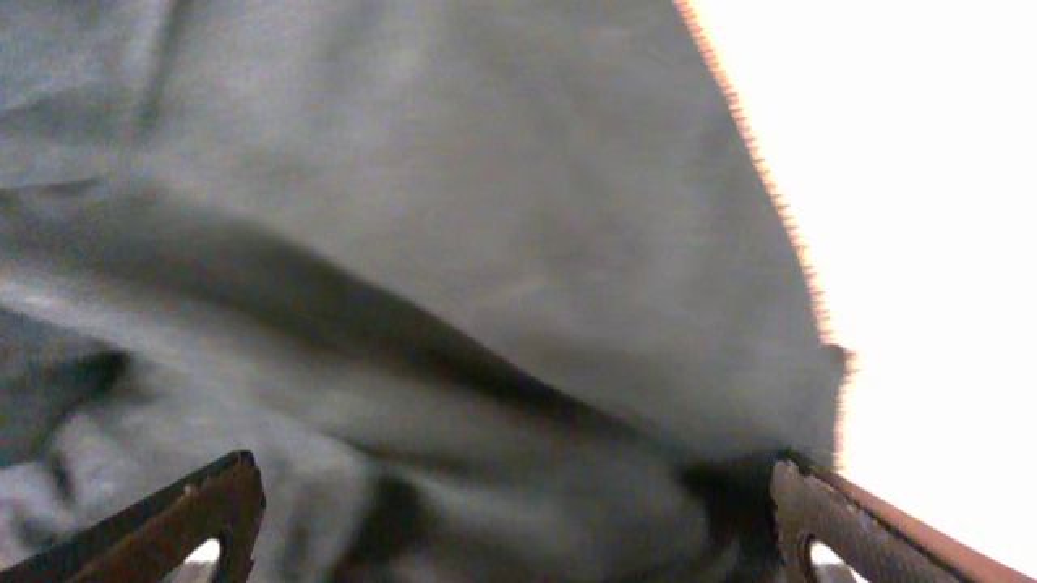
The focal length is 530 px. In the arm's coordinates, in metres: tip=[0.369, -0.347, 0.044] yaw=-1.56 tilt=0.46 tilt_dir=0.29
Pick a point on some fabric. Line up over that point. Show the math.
Fabric: pixel (397, 258)
Going straight down, the gripper lands at: (535, 427)
Gap right in the picture ≈ -0.035 m
Gap up in the picture ≈ 0.041 m
Picture right, in the arm's axes = (cos(yaw), sin(yaw)) = (cos(-1.56), sin(-1.56)) = (0.011, -1.000)
Picture up, in the arm's axes = (-sin(yaw), cos(yaw)) = (1.000, 0.011)
Move = gap right × picture right + gap up × picture up = -0.035 × (0.011, -1.000) + 0.041 × (1.000, 0.011) = (0.041, 0.035) m
Goal = tip + move = (0.369, -0.347) + (0.041, 0.035) = (0.410, -0.312) m
Length of the move = √(0.041² + 0.035²) = 0.054 m
Already lined up (within 0.02 m)? 0.054 ≥ 0.02, so no
